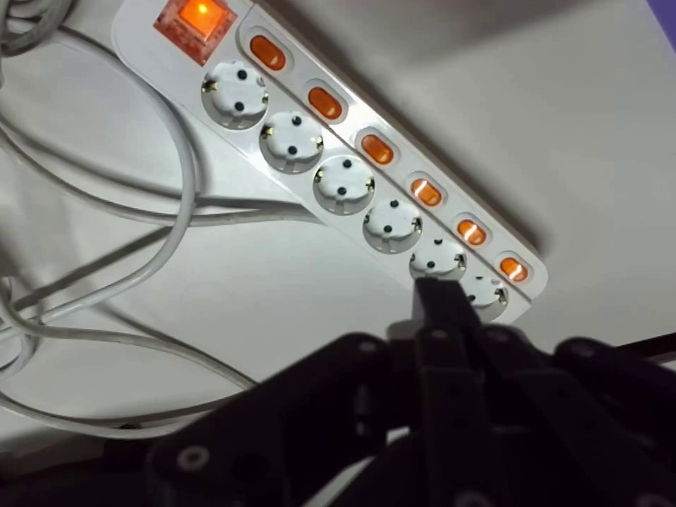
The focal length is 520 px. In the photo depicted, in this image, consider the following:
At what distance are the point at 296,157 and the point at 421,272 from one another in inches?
4.70

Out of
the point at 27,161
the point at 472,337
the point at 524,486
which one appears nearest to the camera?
the point at 524,486

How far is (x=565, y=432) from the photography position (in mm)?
86

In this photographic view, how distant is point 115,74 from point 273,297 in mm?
191

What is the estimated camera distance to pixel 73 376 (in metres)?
0.457

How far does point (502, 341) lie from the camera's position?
0.125m

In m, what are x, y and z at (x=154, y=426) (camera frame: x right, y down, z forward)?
(-0.170, 0.161, 0.481)

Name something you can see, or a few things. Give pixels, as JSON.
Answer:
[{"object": "larger main switch", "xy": [201, 20]}]

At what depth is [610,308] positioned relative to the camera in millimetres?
407

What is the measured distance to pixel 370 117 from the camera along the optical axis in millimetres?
309

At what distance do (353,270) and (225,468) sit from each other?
0.314 m

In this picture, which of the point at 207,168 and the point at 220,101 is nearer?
the point at 220,101

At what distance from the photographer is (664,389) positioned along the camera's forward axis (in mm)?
105

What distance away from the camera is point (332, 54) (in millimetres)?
324

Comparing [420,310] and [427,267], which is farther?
[427,267]

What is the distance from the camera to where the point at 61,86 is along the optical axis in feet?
1.115

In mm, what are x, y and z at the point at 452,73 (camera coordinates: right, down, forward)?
(72, -114, 326)

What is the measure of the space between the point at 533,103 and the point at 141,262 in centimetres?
30.3
